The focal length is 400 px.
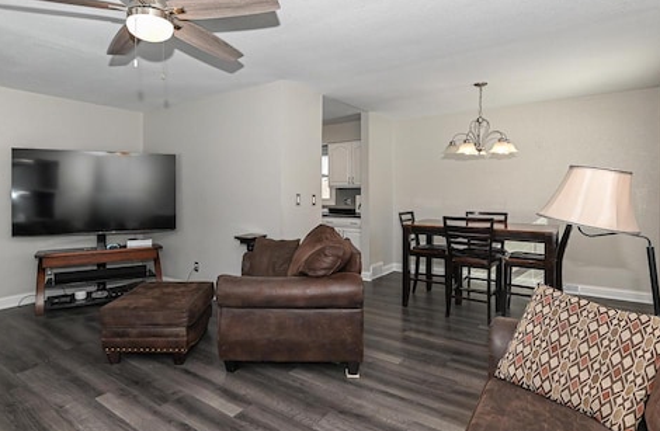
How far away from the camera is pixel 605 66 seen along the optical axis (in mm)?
3977

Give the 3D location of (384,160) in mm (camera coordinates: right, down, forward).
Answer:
(810, -859, 6297)

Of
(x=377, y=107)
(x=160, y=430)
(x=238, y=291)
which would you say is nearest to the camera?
(x=160, y=430)

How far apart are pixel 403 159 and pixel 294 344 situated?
14.4 ft

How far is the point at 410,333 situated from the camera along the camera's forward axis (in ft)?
12.1

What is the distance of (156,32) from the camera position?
1841mm

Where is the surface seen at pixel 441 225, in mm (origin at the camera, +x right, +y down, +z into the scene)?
(1271, 107, 4807)

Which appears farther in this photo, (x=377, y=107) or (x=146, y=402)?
(x=377, y=107)

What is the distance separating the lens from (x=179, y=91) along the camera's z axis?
4.47 m

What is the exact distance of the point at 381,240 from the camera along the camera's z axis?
622cm

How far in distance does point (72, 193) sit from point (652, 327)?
4962mm

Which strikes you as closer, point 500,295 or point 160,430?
point 160,430

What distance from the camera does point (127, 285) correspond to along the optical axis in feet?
15.5

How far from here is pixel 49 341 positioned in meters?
3.22

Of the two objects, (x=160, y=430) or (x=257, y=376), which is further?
(x=257, y=376)

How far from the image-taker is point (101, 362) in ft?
9.36

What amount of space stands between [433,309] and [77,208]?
13.6ft

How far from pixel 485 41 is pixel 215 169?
308 centimetres

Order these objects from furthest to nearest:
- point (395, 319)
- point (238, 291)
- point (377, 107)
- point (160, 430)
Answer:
point (377, 107) > point (395, 319) > point (238, 291) > point (160, 430)

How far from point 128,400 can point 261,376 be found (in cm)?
86

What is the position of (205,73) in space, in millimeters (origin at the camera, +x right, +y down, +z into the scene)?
(-1248, -1418, 3821)

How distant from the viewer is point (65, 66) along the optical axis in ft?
11.4

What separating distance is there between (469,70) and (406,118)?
95.0 inches
